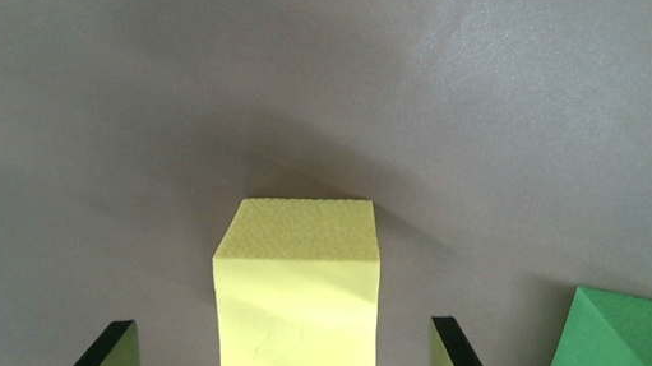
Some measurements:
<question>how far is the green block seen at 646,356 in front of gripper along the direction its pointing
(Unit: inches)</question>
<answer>About 0.9 in.</answer>
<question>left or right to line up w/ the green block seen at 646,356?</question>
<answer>Right.</answer>
